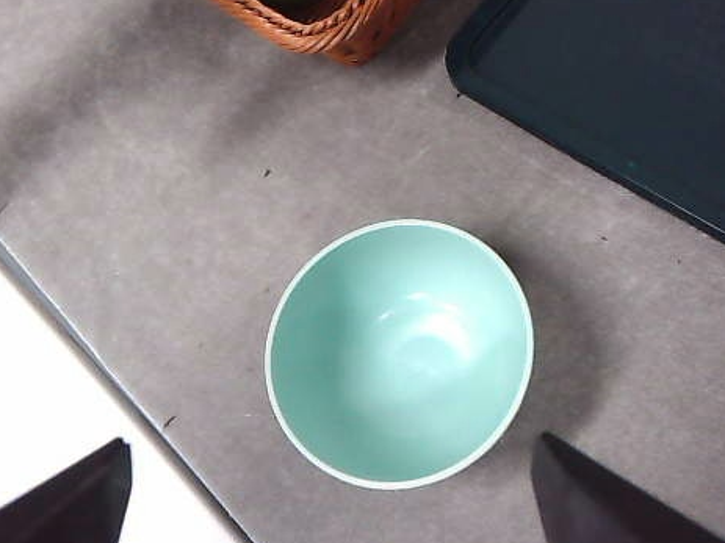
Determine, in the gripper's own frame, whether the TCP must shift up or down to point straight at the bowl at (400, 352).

down

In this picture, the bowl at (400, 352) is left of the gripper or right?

right

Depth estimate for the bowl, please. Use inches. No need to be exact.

~14 in

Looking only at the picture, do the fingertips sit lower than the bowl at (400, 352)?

yes

